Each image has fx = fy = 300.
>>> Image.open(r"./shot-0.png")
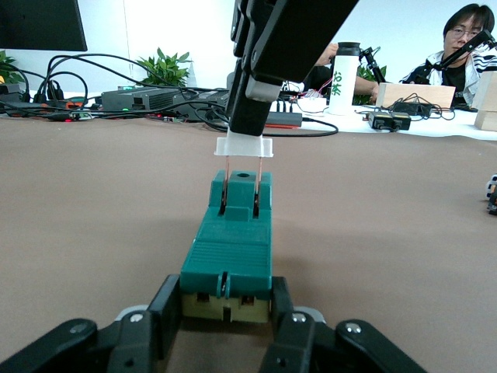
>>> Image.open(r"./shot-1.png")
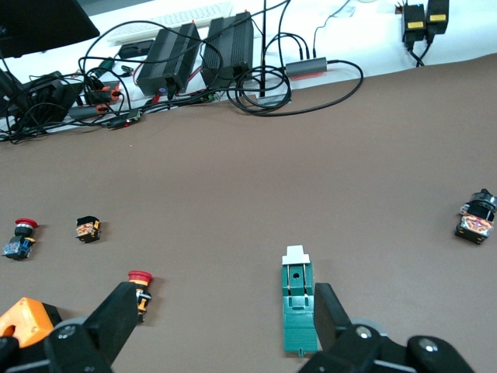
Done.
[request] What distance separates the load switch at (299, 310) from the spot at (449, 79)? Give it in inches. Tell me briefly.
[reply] Roughly 21.6 inches.
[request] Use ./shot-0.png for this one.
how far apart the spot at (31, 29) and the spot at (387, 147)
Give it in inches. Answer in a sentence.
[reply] I'd say 34.6 inches.
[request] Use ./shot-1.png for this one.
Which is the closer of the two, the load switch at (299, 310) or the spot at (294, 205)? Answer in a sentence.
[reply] The load switch at (299, 310) is closest.
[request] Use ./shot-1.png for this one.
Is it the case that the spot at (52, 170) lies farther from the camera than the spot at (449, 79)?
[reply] Yes
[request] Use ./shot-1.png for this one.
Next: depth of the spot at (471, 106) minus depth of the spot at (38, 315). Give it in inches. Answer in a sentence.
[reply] The gap is 3.6 inches.
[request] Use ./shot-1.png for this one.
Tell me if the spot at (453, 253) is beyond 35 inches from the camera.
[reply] No
